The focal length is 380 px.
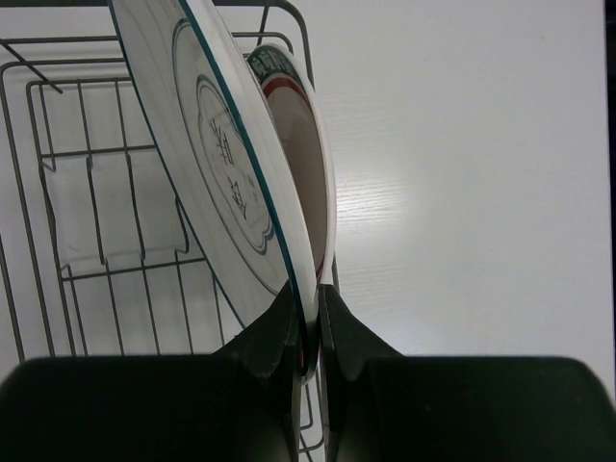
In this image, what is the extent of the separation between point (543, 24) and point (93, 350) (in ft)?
2.034

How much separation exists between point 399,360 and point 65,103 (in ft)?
1.349

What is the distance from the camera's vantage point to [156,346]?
0.377 m

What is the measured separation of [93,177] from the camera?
0.354m

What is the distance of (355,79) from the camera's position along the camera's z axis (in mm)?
403

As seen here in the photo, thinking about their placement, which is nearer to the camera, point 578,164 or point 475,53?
point 475,53

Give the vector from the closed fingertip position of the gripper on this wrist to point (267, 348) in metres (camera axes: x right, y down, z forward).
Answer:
(-0.008, 0.003, -0.067)

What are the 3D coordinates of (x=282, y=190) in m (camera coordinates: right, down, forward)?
(-0.008, -0.012, 0.097)

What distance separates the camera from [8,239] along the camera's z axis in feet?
1.126

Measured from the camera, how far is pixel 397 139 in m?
0.418

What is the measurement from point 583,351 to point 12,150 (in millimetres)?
683

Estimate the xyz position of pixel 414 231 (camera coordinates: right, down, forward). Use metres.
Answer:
(0.113, -0.005, 0.430)

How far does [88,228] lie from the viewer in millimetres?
357

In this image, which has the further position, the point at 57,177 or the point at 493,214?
the point at 493,214

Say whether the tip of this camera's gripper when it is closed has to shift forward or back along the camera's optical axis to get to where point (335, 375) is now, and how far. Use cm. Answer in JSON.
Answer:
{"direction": "back", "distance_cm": 7.3}

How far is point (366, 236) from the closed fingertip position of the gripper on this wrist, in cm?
27.5

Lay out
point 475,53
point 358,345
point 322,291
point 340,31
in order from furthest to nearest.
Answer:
point 475,53 → point 340,31 → point 322,291 → point 358,345

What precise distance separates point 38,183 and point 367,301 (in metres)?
0.344

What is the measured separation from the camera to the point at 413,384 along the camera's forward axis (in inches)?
1.35

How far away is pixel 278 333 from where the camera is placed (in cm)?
9.2

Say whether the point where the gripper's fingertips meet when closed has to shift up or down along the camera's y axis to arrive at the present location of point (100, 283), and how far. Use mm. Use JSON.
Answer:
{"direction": "down", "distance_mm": 25}

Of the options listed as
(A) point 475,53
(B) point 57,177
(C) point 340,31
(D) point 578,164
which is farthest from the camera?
(D) point 578,164

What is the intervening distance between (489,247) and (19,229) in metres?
0.494

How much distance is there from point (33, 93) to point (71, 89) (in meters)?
0.032

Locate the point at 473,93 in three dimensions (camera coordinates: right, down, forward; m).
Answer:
(0.183, -0.165, 0.436)

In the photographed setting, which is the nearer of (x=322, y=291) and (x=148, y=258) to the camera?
(x=322, y=291)

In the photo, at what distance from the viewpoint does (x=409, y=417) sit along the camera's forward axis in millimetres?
34
